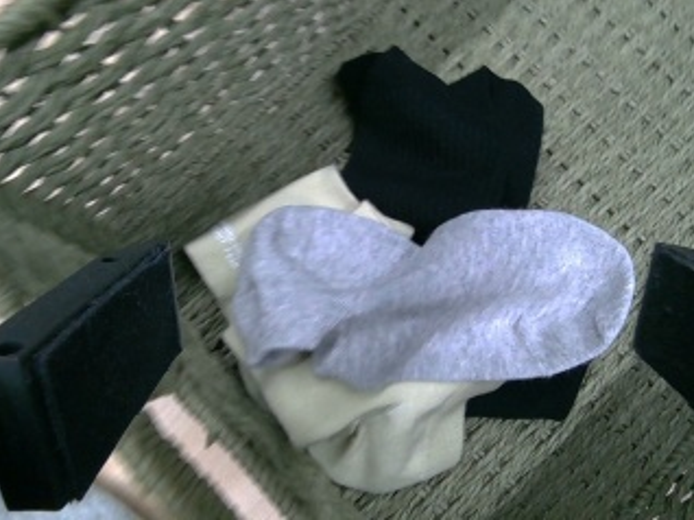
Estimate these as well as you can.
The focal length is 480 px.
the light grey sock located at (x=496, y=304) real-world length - 14.5 cm.
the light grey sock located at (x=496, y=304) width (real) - 5.5 cm.
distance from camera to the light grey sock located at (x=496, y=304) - 17.9 cm.
